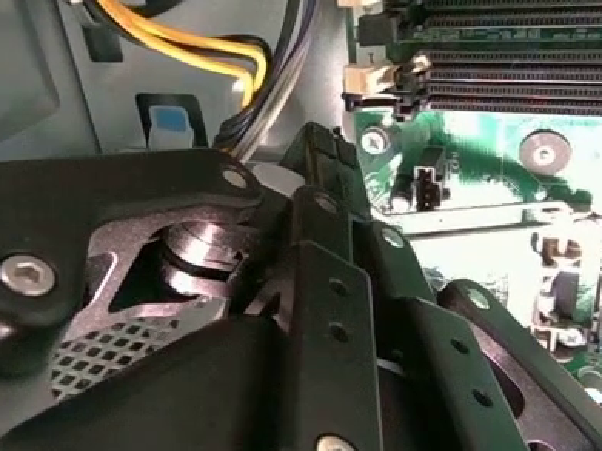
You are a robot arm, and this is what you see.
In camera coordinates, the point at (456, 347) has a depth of 96 mm.
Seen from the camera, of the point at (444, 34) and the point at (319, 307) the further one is the point at (444, 34).
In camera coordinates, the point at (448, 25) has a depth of 138 mm.
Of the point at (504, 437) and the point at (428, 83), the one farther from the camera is the point at (428, 83).
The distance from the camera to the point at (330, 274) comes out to 96 mm.
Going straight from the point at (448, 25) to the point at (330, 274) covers 74 mm.
